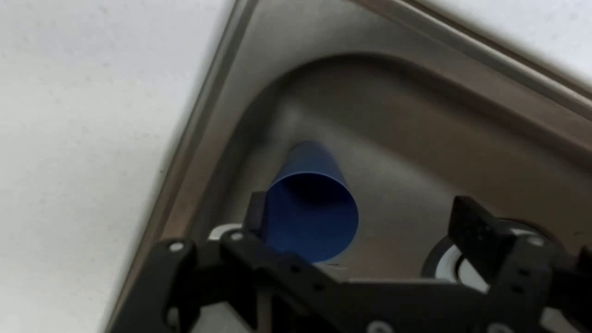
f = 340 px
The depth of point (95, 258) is 28 centimetres.
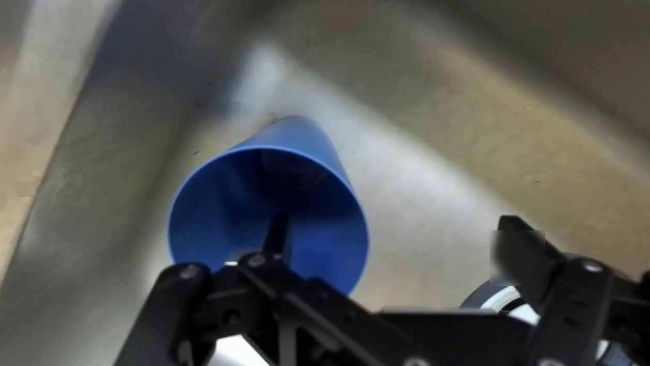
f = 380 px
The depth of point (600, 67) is 23 centimetres.
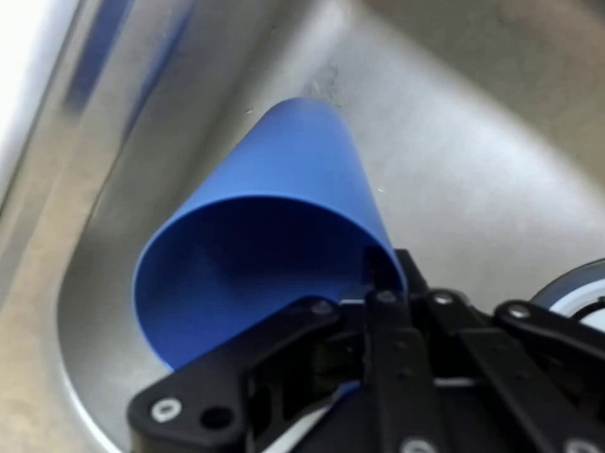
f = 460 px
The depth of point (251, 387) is 9 centimetres.
